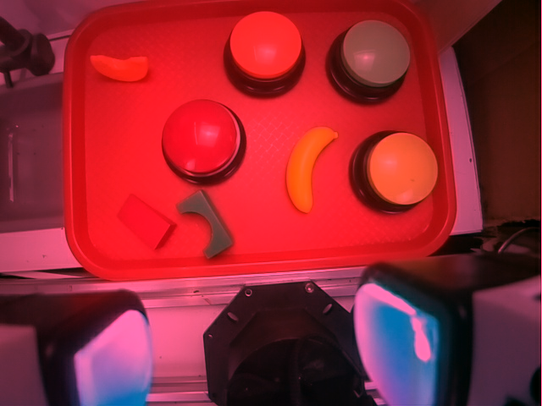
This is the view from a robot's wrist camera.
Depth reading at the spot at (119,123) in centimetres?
Close to 30.0 cm.
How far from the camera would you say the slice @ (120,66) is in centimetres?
Somewhere near 28.5 cm.
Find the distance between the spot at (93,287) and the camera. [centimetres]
Roughly 29.8 cm.
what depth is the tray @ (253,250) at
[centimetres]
29.4 cm, roughly.
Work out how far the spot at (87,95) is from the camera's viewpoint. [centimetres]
It's 30.2 cm away.
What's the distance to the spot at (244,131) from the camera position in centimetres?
Around 28.4 cm.
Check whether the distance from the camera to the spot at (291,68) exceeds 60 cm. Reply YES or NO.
NO.
